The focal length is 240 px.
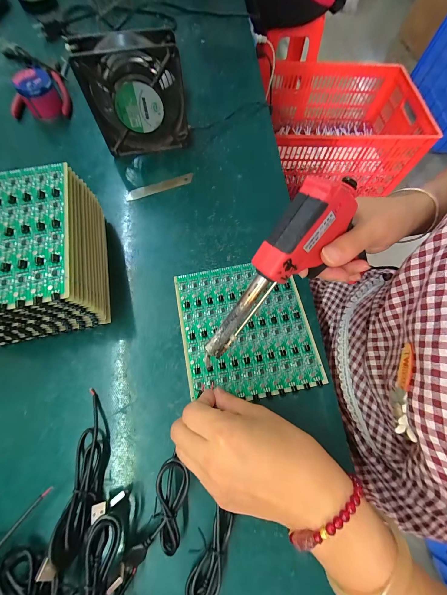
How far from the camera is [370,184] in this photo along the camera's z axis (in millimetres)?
1076

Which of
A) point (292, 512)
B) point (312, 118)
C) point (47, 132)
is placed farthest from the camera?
point (312, 118)

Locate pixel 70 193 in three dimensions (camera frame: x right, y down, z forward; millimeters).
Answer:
(-155, -105, 244)

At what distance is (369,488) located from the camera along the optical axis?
0.296 meters

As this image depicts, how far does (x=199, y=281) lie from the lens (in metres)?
0.294

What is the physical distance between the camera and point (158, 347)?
0.875ft

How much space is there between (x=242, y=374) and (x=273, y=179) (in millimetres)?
285

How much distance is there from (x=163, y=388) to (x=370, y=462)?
27.8cm

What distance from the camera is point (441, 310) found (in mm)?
178

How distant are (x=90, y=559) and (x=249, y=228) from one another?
349 millimetres

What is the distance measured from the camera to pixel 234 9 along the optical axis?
1.575 feet

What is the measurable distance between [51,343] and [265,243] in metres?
0.253

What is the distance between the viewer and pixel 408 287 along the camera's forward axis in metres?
0.224

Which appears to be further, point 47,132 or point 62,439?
point 47,132

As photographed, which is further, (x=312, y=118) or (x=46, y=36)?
(x=312, y=118)

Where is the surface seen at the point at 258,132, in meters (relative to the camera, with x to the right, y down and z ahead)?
(0.058, -0.270, 0.395)

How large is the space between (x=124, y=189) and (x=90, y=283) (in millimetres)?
176

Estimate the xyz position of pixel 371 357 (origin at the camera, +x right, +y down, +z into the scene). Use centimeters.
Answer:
(16.6, 6.7, 27.2)

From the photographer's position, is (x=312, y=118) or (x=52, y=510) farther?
(x=312, y=118)

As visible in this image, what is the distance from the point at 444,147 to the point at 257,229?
1816mm

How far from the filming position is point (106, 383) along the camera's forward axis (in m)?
0.254

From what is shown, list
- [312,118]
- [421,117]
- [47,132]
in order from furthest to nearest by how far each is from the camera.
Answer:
[312,118]
[421,117]
[47,132]

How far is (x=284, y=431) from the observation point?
0.596 feet
